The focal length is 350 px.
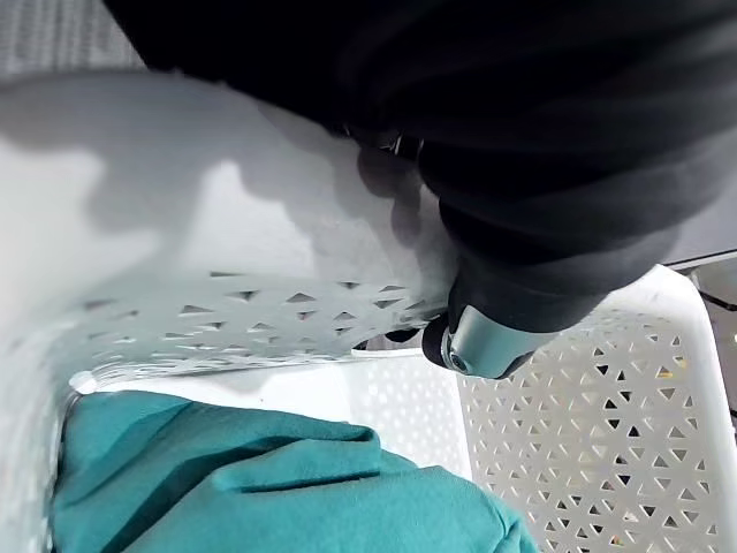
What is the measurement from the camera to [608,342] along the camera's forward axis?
20.5 centimetres

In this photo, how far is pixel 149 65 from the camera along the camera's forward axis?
0.07m

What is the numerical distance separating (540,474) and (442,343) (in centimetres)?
19.6

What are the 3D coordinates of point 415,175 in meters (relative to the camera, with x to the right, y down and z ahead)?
(0.008, -0.023, 0.071)

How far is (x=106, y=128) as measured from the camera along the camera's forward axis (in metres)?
0.05

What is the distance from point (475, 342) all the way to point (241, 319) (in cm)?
5.9

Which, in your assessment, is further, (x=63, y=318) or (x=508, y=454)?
(x=508, y=454)

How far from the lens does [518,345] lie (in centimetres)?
8.2

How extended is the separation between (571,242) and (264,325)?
0.08m

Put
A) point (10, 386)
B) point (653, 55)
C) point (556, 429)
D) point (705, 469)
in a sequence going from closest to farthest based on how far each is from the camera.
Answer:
point (653, 55) < point (10, 386) < point (705, 469) < point (556, 429)

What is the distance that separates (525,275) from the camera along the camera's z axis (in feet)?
0.20

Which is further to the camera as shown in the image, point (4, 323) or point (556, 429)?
point (556, 429)

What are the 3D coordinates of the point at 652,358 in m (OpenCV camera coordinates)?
(0.149, 0.039, 0.188)

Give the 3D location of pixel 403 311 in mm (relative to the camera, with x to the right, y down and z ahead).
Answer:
(7, 7, 95)

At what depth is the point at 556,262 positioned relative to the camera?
0.190 ft

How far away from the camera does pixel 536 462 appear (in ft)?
0.78

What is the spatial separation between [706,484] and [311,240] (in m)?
0.23

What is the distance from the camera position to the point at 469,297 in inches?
3.00

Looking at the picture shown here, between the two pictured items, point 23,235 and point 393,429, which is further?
point 393,429

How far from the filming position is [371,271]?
0.07 m

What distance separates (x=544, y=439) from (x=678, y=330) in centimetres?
10.6

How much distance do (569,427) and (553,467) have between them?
30mm

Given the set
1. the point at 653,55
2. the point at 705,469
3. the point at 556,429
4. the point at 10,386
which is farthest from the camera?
the point at 556,429
